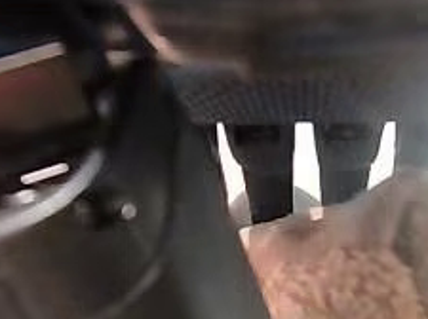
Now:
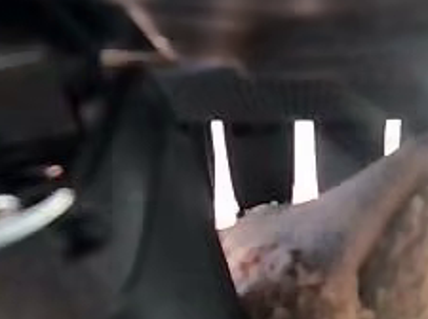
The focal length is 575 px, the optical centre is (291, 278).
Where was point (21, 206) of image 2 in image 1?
moved
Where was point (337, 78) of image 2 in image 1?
on the gripper
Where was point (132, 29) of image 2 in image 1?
on the gripper
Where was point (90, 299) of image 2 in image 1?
moved
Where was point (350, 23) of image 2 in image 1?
on the gripper
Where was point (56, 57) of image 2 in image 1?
on the gripper
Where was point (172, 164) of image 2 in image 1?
on the gripper
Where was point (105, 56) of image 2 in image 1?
on the gripper
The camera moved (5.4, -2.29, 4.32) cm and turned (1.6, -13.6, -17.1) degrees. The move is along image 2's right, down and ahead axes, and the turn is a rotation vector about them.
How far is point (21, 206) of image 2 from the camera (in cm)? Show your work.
Match in image 1: it moved, so can't triangulate
Depth by eye ≈ 5.6 cm
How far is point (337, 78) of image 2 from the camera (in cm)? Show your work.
Match in image 1: it moves with the camera, so can't triangulate
Depth by eye ≈ 6.4 cm
